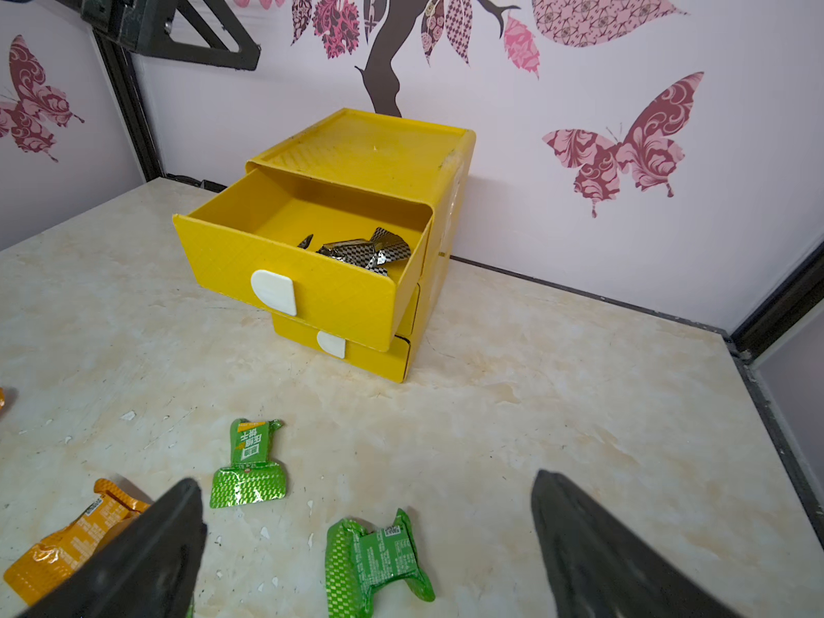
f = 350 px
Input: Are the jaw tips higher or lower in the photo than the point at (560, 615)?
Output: higher
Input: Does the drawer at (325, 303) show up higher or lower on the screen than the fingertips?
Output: higher
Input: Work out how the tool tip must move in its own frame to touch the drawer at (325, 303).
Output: left by 1.4 inches, then down by 1.2 inches, then forward by 6.5 inches
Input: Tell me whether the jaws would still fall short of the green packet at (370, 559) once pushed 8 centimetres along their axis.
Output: yes
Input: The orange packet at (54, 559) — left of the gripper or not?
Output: yes
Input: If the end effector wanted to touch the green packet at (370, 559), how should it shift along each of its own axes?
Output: left by 0.1 inches, then down by 8.5 inches, then forward by 4.0 inches
